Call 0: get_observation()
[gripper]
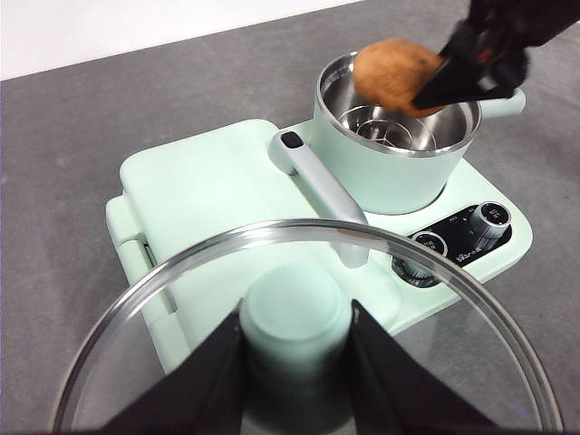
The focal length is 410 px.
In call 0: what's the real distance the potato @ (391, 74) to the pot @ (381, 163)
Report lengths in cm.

7.9 cm

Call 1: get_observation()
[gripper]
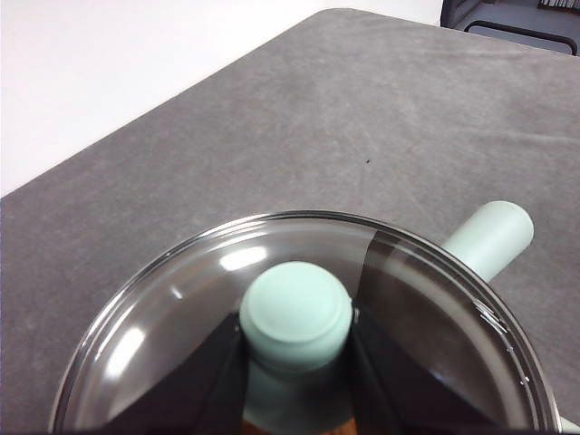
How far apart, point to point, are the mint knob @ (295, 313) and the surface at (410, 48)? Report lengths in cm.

62.3 cm

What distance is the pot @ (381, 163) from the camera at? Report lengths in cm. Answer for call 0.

36.1 cm

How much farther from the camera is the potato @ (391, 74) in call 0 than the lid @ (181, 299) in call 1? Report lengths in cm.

18.5 cm

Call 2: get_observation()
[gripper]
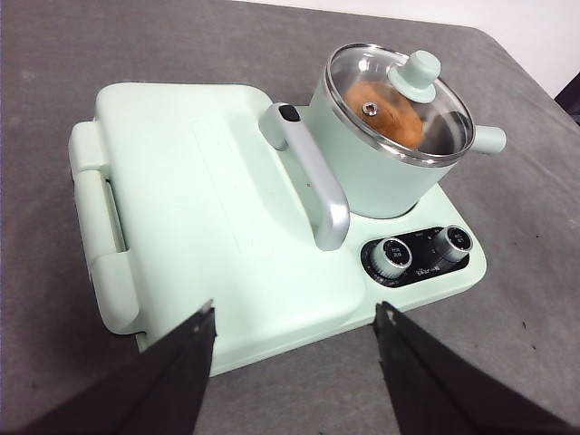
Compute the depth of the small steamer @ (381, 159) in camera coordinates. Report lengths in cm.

35.5 cm

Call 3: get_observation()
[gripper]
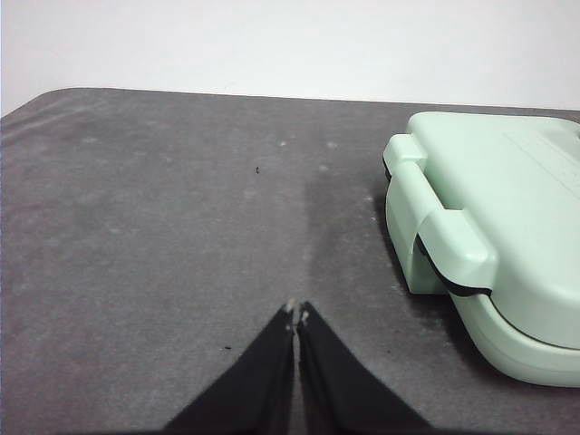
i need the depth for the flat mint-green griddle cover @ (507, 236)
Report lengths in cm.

22.0 cm

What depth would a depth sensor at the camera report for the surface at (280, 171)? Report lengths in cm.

46.2 cm

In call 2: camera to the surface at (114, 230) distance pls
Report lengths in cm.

29.6 cm

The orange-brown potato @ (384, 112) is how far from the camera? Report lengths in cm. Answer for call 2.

37.8 cm

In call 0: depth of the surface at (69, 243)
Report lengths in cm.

42.9 cm

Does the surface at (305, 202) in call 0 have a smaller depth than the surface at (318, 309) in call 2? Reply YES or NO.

NO

